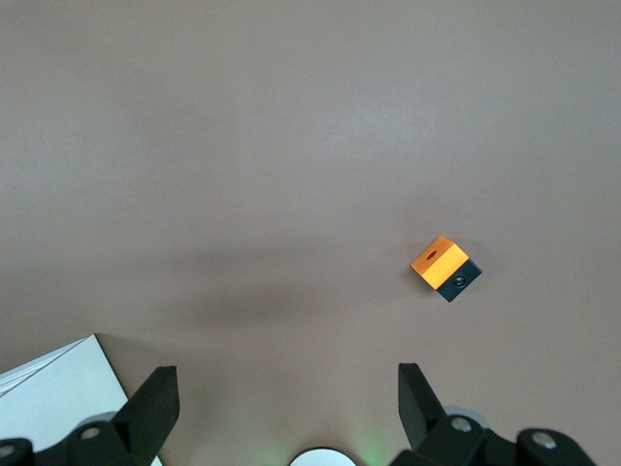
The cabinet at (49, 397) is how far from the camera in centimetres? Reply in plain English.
Estimated at 54.5 cm.

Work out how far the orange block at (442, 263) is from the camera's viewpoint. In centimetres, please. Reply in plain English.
57.6 cm or so.

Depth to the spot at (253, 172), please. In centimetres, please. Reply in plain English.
The spot at (253, 172) sits about 63.5 cm away.

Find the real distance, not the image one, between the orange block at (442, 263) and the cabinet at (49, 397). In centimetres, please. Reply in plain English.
That's roughly 61.7 cm.

